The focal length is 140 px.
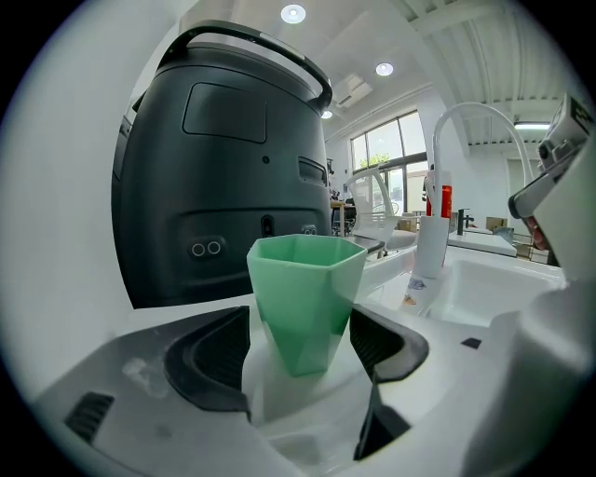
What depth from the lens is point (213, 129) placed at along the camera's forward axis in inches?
7.16

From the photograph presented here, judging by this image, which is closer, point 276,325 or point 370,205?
point 276,325

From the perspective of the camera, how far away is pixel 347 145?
5705 millimetres

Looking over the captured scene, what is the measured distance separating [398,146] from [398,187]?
5.124ft

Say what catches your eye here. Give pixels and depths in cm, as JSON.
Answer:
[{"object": "large black bin", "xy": [223, 159], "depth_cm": 20.1}]

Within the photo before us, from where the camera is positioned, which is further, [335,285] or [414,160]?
[414,160]

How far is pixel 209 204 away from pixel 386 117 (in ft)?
21.661

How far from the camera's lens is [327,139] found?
5.725 metres

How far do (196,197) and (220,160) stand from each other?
0.242ft

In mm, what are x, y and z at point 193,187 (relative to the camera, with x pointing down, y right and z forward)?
(-78, -166, 181)

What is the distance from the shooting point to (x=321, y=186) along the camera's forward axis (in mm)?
382

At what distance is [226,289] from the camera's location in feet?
0.733

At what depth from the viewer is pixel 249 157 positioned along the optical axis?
0.229 m

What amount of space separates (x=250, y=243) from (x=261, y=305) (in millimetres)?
184

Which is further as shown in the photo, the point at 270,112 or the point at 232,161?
the point at 270,112

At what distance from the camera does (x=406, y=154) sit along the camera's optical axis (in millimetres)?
3864

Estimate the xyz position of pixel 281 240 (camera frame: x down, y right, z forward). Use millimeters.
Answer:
(2, -15, 112)

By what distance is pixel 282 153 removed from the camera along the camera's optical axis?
0.273 metres
